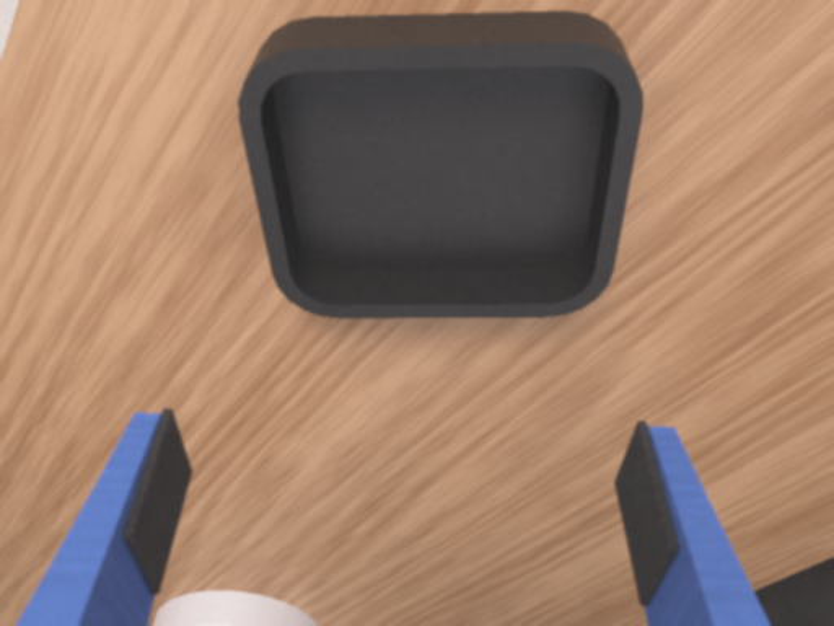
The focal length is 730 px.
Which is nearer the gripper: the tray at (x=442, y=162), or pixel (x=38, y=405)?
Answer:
tray at (x=442, y=162)
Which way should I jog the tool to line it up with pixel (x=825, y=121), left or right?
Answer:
right
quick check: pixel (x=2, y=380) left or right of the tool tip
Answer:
left
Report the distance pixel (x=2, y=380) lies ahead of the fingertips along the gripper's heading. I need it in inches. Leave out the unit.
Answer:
4.2
